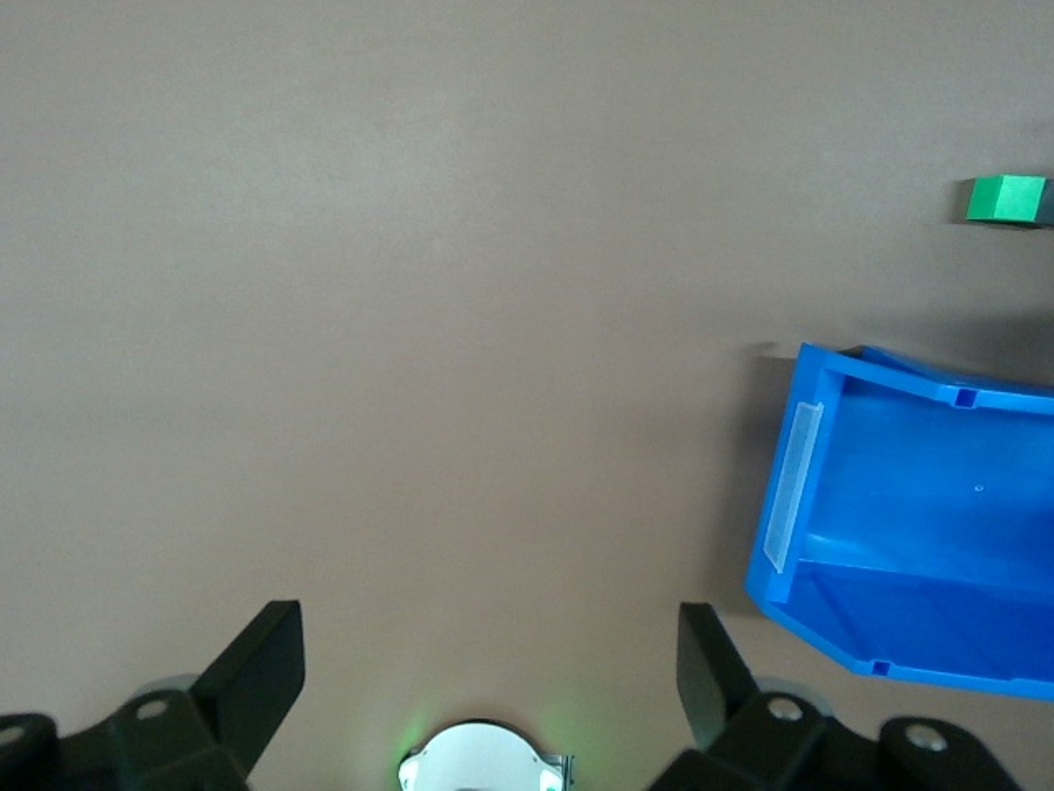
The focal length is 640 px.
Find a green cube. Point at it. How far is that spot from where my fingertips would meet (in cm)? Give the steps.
Where the fingertips would meet: pixel (491, 643), depth: about 16.4 cm
Green cube: pixel (1005, 198), depth: about 50.5 cm
Forward = object depth - fingertip depth = 50.5 - 16.4 = 34.1 cm
Right of the fingertips: about 38.8 cm
Down from the fingertips: about -22.5 cm
Straight-line distance = sqrt(forward^2 + right^2 + down^2) = sqrt(34.1^2 + 38.8^2 + (-22.5)^2) = 56.3 cm
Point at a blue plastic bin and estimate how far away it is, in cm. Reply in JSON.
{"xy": [906, 542], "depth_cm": 62.8}
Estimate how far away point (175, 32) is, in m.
0.551
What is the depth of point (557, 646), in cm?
68.7
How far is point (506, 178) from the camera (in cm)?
56.4
